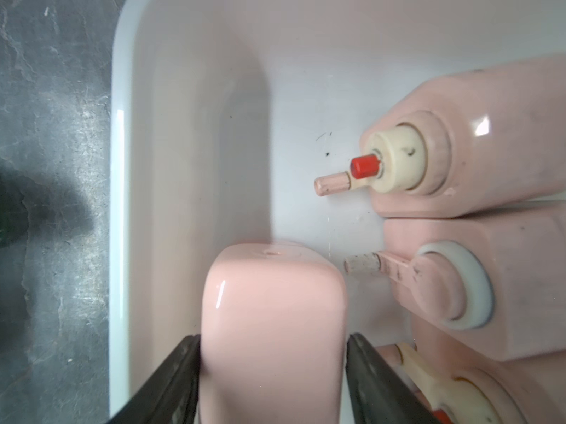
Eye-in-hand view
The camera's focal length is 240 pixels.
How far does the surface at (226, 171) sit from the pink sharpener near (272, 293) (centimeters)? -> That's roughly 9.8 centimeters.
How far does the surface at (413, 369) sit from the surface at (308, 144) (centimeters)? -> That's roughly 13.8 centimeters.
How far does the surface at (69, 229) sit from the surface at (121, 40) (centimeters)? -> That's roughly 12.4 centimeters.
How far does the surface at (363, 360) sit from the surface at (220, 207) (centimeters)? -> That's roughly 11.4 centimeters.
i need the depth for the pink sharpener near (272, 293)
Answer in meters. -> Roughly 0.082 meters.
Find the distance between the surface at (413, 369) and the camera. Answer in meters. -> The depth is 0.132 meters.
